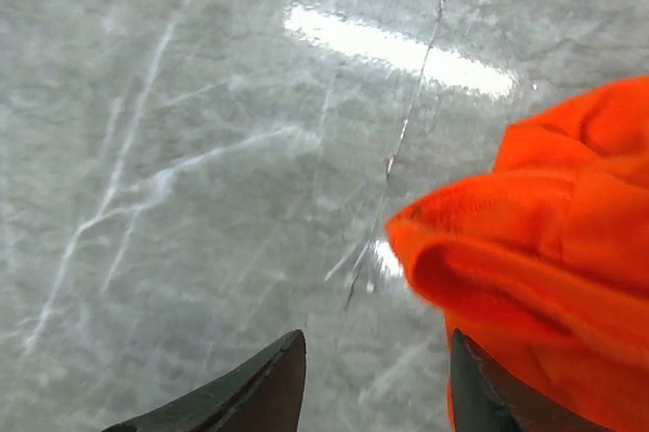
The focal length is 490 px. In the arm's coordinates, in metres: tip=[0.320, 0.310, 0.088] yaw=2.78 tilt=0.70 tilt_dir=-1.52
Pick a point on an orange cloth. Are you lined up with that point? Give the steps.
Orange cloth: at (610, 263)
Spot straight below the gripper: (437, 285)
Offset right in the picture ≈ 0.067 m
Offset up in the picture ≈ 0.022 m
Picture right, in the arm's axes = (cos(yaw), sin(yaw)) = (cos(2.78), sin(2.78)) = (-0.935, 0.354)
Picture up, in the arm's axes = (-sin(yaw), cos(yaw)) = (-0.354, -0.935)
Move = offset right * picture right + offset up * picture up = 0.067 * (-0.935, 0.354) + 0.022 * (-0.354, -0.935) = (-0.070, 0.003) m
New position = tip + move = (0.320, 0.310) + (-0.070, 0.003) = (0.250, 0.313) m
Distance to move = sqrt((-0.070)^2 + 0.003^2) = 0.070 m
Lined up (within 0.02 m)? 0.070 >= 0.02, so no
